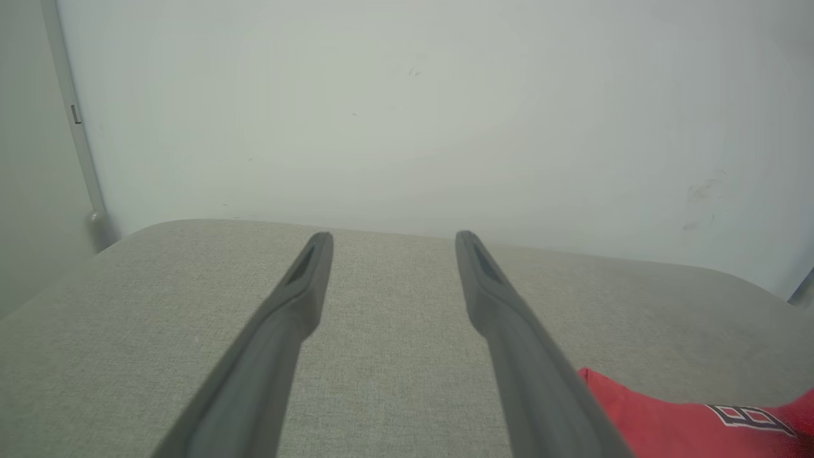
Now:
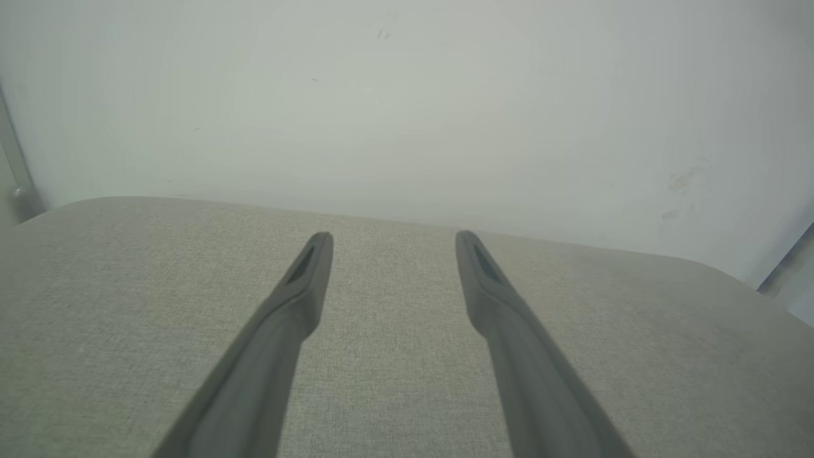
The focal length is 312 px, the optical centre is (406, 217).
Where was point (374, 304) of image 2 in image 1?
[420, 306]
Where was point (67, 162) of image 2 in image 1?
[136, 190]
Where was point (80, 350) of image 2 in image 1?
[195, 340]
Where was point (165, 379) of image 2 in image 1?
hidden
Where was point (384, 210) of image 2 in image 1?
[415, 227]
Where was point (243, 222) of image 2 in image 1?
[300, 239]
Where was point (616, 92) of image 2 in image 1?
[629, 113]
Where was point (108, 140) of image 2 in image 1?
[174, 170]
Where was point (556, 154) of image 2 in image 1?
[574, 171]
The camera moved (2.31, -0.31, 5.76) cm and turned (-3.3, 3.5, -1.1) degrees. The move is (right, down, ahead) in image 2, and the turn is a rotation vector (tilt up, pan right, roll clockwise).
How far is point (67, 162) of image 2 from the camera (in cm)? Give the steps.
Same point in image 1: (136, 190)
Lens distortion: too large to triangulate
Estimated depth ≈ 57.0 cm
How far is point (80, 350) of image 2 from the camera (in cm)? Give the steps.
Same point in image 1: (195, 340)
Lens distortion: too large to triangulate
Estimated depth ≈ 20.0 cm
